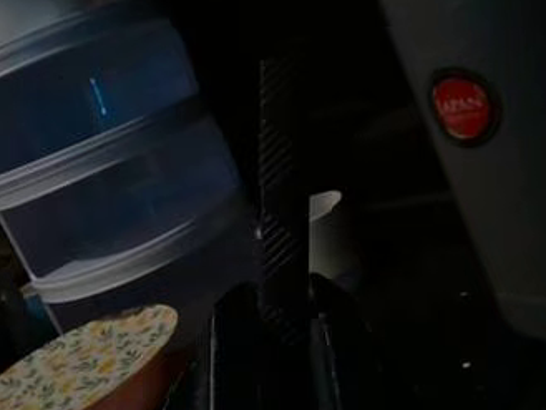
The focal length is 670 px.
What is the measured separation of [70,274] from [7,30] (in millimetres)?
217

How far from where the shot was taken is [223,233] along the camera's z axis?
0.64 metres

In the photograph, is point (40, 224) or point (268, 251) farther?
point (40, 224)

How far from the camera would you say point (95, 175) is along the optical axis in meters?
0.56

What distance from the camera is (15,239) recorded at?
0.58 metres

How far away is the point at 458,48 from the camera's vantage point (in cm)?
35.1

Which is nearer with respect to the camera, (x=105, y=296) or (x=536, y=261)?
(x=536, y=261)

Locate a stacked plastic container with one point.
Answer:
[78, 131]

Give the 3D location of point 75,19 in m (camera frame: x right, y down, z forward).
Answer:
(-0.172, -0.162, 0.565)

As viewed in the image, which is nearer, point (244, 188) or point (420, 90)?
point (420, 90)

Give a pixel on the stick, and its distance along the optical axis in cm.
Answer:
(276, 181), 9.5 cm

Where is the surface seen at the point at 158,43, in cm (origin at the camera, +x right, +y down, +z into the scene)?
(-10.9, -15.3, 62.1)

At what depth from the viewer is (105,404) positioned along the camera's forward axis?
1.497 feet

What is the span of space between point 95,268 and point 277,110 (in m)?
0.49

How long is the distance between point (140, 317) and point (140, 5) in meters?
0.28

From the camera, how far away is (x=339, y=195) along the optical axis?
63.7 centimetres

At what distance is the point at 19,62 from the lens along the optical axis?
0.56m

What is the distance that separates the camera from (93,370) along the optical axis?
0.49m
